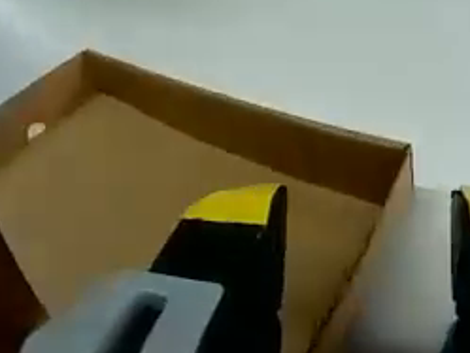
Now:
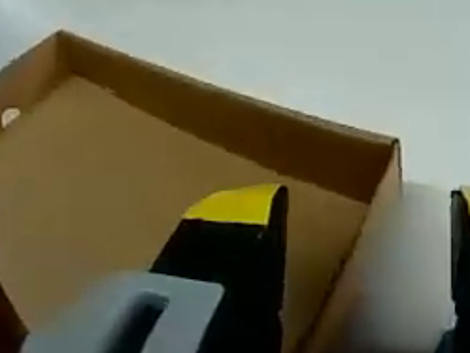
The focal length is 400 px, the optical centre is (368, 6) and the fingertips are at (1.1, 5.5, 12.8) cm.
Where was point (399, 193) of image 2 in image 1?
[411, 196]
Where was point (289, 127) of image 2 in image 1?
[312, 136]
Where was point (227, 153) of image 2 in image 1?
[251, 164]
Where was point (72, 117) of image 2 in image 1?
[98, 132]
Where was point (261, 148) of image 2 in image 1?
[297, 161]
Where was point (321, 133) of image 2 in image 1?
[341, 140]
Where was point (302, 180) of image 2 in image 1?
[320, 185]
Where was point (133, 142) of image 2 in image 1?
[160, 155]
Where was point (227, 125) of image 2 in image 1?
[266, 141]
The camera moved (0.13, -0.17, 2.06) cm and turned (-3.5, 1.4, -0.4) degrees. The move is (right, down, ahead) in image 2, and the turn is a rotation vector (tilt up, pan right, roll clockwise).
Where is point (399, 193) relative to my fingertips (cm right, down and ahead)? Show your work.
Match in image 1: (411, 196)
Lens distortion: large, but it has little effect on this depth
Without the rotation = (411, 196) rotated by (3.5, -1.4, 0.4) degrees = (399, 167)
Disparity in y = 167 - 193 = -26 px
Pixels from centre = 167 - 6 = 161 px
Depth = (focal length · move down - pixels from centre · move ahead) / disparity = (400 · (-0.17) - 161 · 2.06) / (-26) = (-68 - 331.66) / (-26) = -399.66 / (-26) = 15.4 cm
Right of the camera ≈ 1.3 cm
Down from the camera ≈ 7.8 cm
From the fingertips = (right, down, depth) - fingertips = (1.3, 7.8, 15.4) - (1.1, 5.5, 12.8) = (0.2, 2.3, 2.6) cm
Would the fingertips close on that exact spot? no
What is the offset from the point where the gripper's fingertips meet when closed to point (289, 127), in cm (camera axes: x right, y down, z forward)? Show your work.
Match in image 1: (312, 136)
Lens distortion: small
Without the rotation = (312, 136) rotated by (3.5, -1.4, 0.4) degrees = (302, 109)
Disparity in y = 109 - 127 = -18 px
Pixels from centre = 109 - 6 = 103 px
Depth = (focal length · move down - pixels from centre · move ahead) / disparity = (400 · (-0.17) - 103 · 2.06) / (-18) = (-68 - 212.18) / (-18) = -280.18 / (-18) = 15.6 cm
Right of the camera ≈ -3.2 cm
Down from the camera ≈ 5.0 cm
From the fingertips = (right, down, depth) - fingertips = (-3.2, 5.0, 15.6) - (1.1, 5.5, 12.8) = (-4.3, -0.5, 2.8) cm
Would the fingertips close on that exact spot? no
